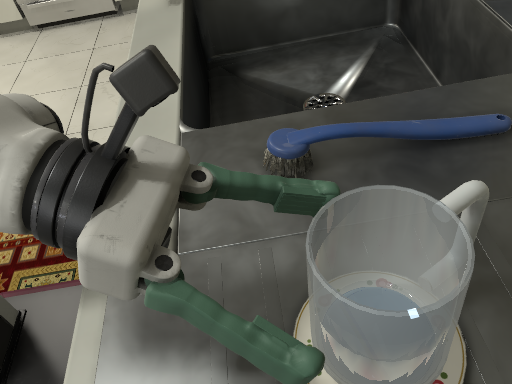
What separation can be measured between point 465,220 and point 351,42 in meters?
0.78

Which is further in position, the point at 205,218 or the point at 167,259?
the point at 205,218

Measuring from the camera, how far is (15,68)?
2.73m

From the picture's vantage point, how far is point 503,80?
0.51 metres

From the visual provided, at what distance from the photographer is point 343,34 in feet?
3.31

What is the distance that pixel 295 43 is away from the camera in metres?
1.01

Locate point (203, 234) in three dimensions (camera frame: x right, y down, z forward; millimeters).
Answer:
(-48, 39, 413)

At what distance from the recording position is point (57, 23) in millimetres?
3094

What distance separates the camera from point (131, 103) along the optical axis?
20.5cm

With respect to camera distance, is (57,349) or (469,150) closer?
(469,150)

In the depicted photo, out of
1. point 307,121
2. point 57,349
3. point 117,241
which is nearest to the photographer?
point 117,241

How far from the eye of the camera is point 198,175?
0.891 ft

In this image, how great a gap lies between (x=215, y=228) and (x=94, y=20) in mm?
3103

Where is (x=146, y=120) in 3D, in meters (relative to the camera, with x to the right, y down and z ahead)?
(-0.136, -0.089, 0.554)

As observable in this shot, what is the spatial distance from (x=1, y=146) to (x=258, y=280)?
218mm

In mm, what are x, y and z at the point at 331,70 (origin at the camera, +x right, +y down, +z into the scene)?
(155, -249, 915)

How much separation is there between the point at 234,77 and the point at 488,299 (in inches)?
28.82

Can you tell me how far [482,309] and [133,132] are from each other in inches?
16.18

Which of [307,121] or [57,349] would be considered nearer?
[307,121]

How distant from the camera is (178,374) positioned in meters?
0.32

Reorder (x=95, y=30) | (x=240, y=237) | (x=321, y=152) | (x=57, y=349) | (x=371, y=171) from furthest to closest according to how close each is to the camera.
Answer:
(x=95, y=30) → (x=57, y=349) → (x=321, y=152) → (x=371, y=171) → (x=240, y=237)

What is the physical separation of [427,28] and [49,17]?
9.465ft

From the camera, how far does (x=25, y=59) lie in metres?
2.80
